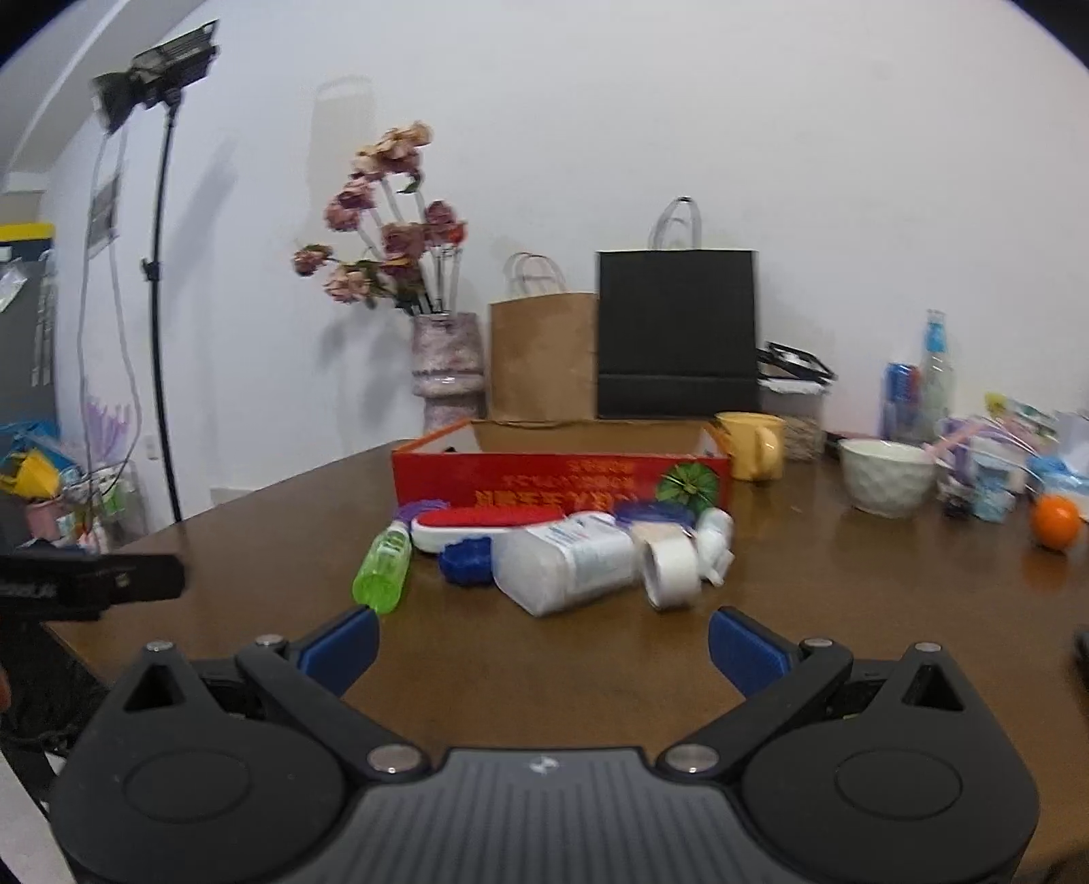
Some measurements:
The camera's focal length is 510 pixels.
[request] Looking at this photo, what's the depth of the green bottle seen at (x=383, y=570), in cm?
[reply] Its depth is about 32.9 cm.
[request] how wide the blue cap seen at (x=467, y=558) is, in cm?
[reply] 4.2 cm, roughly.
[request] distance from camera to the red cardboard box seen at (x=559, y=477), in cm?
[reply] Roughly 47.1 cm.
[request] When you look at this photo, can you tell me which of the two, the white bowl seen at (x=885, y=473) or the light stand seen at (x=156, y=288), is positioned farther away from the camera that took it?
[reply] Looks like the light stand.
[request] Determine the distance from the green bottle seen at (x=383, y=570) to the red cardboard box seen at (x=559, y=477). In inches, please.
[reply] Just about 7.8 in.
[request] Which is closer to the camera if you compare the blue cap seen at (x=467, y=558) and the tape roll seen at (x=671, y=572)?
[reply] The tape roll, it seems.
